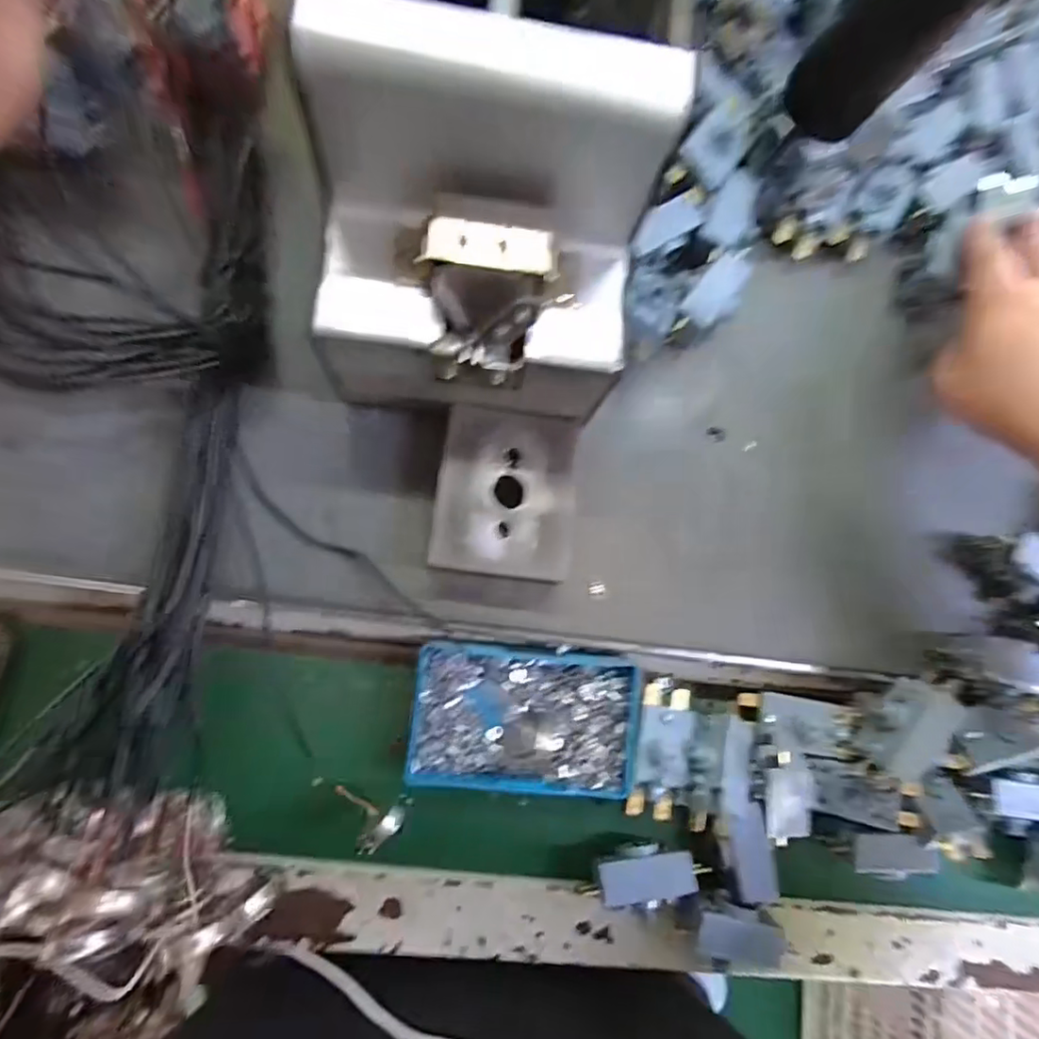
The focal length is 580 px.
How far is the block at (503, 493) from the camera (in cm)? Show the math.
Edges: (518, 413), (495, 576)
Real span ~ 8.4 cm
Span in the image = sqrt((518 - 495)**2 + (576 - 413)**2) = 165 px
Depth = focal length * real span / span in the image = 580 * 8.4 / 165 = 29.5 cm
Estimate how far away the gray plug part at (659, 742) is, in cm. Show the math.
Edges: (677, 686), (655, 820)
Real span ~ 7.1 cm
Span in the image = sqrt((677 - 655)**2 + (820 - 686)**2) = 136 px
Depth = focal length * real span / span in the image = 580 * 7.1 / 136 = 30.3 cm
